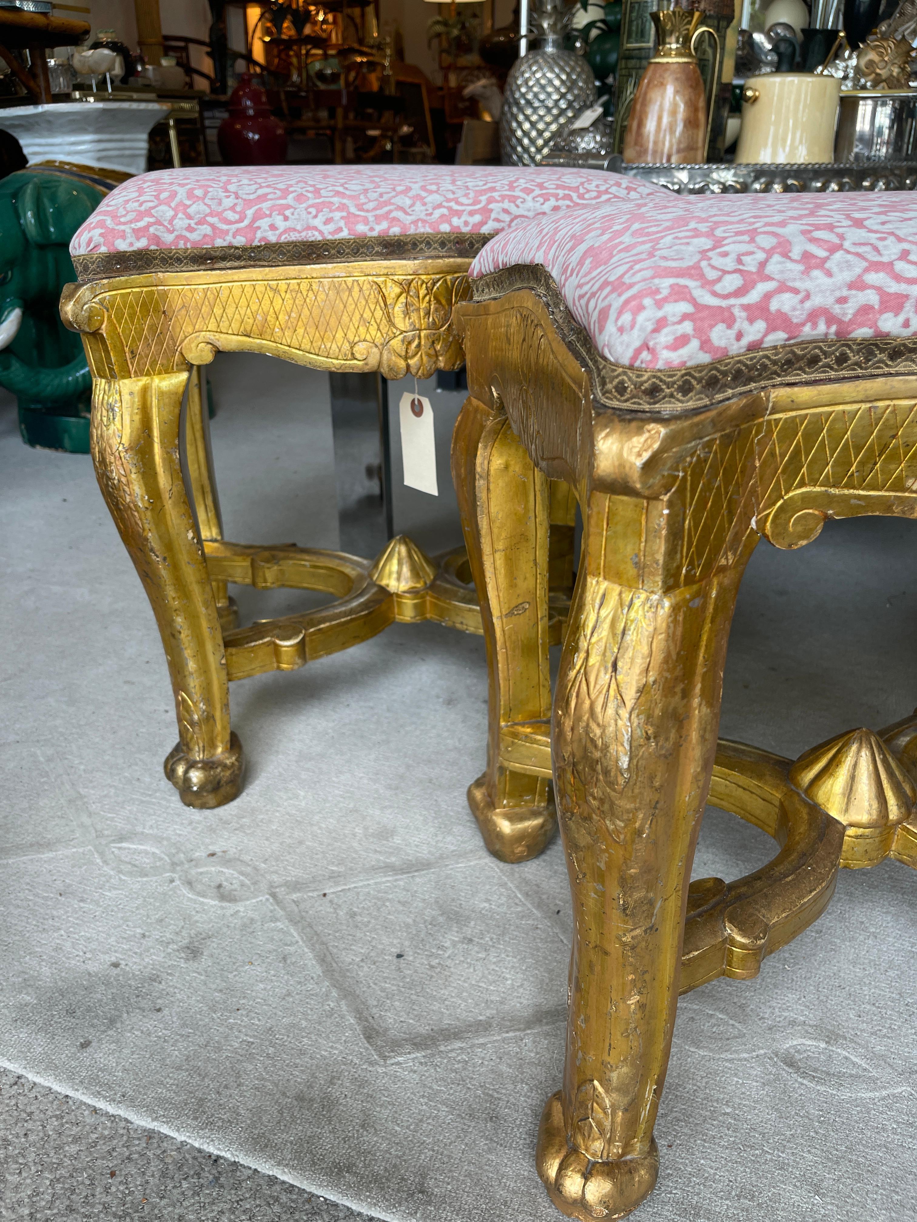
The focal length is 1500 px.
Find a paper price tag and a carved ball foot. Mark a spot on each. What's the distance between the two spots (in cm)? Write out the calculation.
Paper price tag: at (418, 442), depth ≈ 122.1 cm
Carved ball foot: at (511, 825), depth ≈ 121.6 cm
Gap across the image ≈ 31.9 cm
Depth gap = 122.1 − 121.6 = 0.5 cm
Total distance = √(gap across the image² + depth gap²) = √(31.9² + 0.5²) = 31.9 cm
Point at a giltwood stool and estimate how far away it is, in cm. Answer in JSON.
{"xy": [316, 317], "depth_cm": 116.2}
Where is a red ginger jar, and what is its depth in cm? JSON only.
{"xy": [251, 128], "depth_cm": 469.7}
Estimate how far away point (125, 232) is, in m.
1.126
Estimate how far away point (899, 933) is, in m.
1.150
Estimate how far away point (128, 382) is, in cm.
116.2
